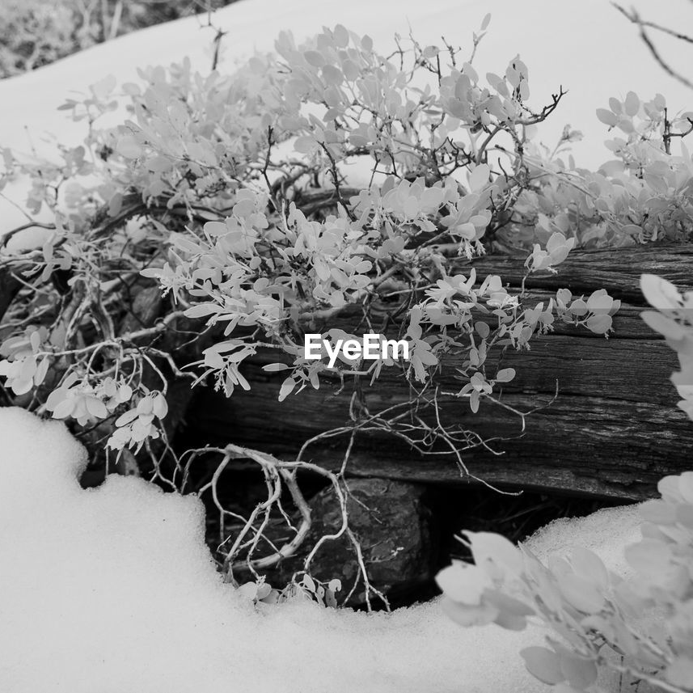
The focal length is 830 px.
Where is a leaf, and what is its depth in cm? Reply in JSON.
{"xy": [494, 551], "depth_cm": 44.1}
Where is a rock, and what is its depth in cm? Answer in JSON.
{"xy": [378, 537], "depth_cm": 76.4}
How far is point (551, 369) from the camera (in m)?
0.742
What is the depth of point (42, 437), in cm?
79.8
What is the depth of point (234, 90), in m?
0.849
